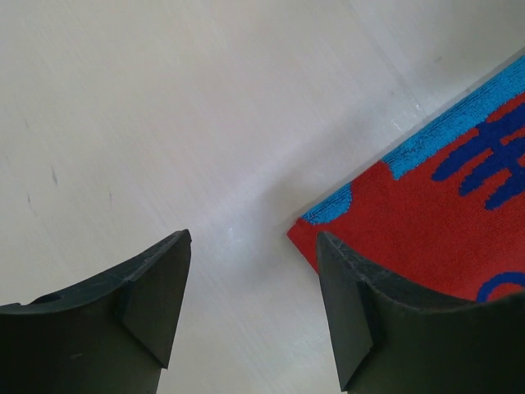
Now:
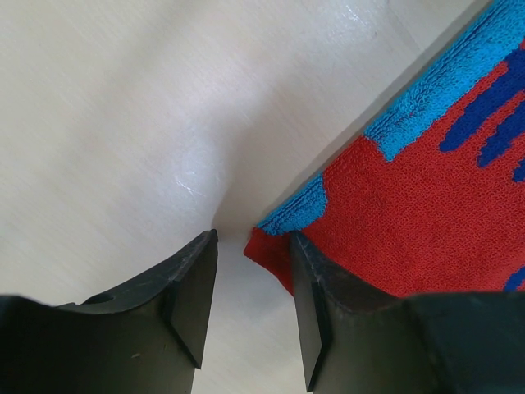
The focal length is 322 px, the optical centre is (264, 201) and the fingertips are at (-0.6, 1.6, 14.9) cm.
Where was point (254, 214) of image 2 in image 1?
[299, 204]
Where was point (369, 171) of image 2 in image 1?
[382, 184]
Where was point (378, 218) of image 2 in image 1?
[384, 220]
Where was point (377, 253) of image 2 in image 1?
[382, 247]
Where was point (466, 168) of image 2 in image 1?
[450, 195]
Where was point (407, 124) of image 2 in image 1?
[409, 155]
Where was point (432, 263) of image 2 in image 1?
[423, 264]
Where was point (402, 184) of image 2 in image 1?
[403, 198]
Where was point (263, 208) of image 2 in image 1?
[306, 202]
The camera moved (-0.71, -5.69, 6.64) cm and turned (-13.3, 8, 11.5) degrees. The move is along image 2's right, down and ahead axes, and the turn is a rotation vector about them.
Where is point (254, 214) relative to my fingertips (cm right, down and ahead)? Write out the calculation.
Match in image 1: (299, 204)
Lens distortion: small
Without the rotation = (299, 204) rotated by (13.3, -8, -11.5) degrees = (247, 126)
Parallax in y = 126 - 214 = -88 px
Pixels from centre = 126 - 201 = -75 px
Depth = (focal length · move down - pixels from centre · move ahead) / parallax = (322 · (-5.69) - (-75) · 6.64) / (-88) = (-1832.18 - (-498)) / (-88) = -1334.18 / (-88) = 15.2 cm
Right of the camera = (x - centre x) · depth / focal length = (254 - 264) · 15.2 / 322 = -0.5 cm
Down from the camera = (y - centre y) · depth / focal length = (214 - 201) · 15.2 / 322 = 0.6 cm
Offset = (right, down, depth) - fingertips = (-0.5, 0.6, 15.2) - (-0.6, 1.6, 14.9) = (0.1, -1.0, 0.3) cm
Between the fingers? maybe
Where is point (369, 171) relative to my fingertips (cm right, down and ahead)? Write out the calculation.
Match in image 1: (382, 184)
Lens distortion: small
Without the rotation = (382, 184) rotated by (13.3, -8, -11.5) degrees = (324, 90)
Parallax in y = 90 - 171 = -81 px
Pixels from centre = 90 - 201 = -111 px
Depth = (focal length · move down - pixels from centre · move ahead) / parallax = (322 · (-5.69) - (-111) · 6.64) / (-81) = (-1832.18 - (-737.04)) / (-81) = -1095.14 / (-81) = 13.5 cm
Right of the camera = (x - centre x) · depth / focal length = (369 - 264) · 13.5 / 322 = 4.4 cm
Down from the camera = (y - centre y) · depth / focal length = (171 - 201) · 13.5 / 322 = -1.3 cm
Offset = (right, down, depth) - fingertips = (4.4, -1.3, 13.5) - (-0.6, 1.6, 14.9) = (5.0, -2.9, -1.4) cm
Between the fingers? no
